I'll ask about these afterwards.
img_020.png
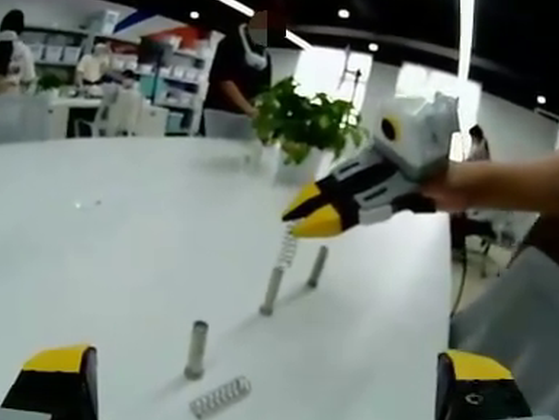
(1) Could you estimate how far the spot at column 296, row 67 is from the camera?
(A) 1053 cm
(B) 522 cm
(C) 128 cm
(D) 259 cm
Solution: (B)
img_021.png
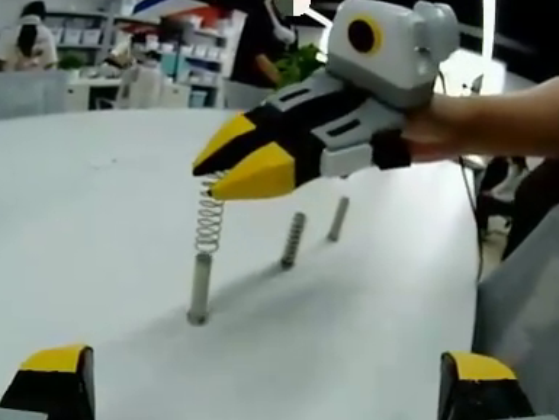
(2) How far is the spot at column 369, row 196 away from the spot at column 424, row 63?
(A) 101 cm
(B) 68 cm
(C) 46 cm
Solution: (C)
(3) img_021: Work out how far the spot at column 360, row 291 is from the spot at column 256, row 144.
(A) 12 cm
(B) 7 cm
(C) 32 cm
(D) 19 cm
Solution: (D)
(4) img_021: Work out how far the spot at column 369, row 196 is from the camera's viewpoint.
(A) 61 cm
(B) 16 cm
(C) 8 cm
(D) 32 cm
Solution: (A)
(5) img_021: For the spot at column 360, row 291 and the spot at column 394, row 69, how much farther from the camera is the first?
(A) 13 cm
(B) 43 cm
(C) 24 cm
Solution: (A)
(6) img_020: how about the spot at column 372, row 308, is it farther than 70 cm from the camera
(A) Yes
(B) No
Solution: (B)
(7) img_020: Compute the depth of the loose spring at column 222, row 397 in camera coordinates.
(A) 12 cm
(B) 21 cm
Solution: (B)
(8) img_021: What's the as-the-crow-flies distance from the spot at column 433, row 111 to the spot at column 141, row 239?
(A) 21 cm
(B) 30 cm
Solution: (B)
